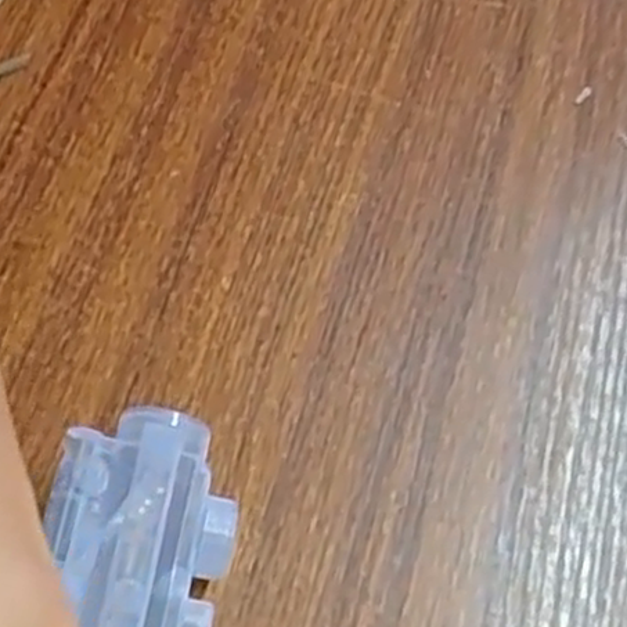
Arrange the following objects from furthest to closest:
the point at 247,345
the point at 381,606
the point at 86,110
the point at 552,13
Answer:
1. the point at 552,13
2. the point at 86,110
3. the point at 247,345
4. the point at 381,606

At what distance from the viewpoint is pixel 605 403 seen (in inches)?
11.69

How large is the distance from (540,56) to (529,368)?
0.386ft

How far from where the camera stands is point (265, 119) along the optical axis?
1.076 ft

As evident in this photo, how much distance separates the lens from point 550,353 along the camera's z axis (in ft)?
0.985

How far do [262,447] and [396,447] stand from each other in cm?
3.8

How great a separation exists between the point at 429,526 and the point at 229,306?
0.279 feet

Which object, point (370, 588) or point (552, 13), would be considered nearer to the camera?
point (370, 588)

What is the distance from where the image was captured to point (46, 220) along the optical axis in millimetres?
303

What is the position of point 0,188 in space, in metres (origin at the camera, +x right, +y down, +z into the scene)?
(-0.097, -0.038, 0.307)

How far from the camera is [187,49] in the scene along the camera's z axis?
337mm

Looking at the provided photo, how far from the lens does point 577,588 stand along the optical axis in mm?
273

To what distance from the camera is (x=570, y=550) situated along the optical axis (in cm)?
27.7

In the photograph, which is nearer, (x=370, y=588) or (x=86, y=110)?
(x=370, y=588)

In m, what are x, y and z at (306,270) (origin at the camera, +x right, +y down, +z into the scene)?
(-0.002, -0.013, 0.306)

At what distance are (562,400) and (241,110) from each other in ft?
0.446

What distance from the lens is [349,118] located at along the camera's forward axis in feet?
1.091

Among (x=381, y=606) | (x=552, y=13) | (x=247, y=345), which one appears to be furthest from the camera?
(x=552, y=13)

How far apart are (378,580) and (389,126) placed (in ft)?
0.483

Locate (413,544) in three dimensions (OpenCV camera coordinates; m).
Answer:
(0.026, 0.062, 0.273)

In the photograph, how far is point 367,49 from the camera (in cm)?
34.5

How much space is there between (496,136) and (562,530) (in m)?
0.130
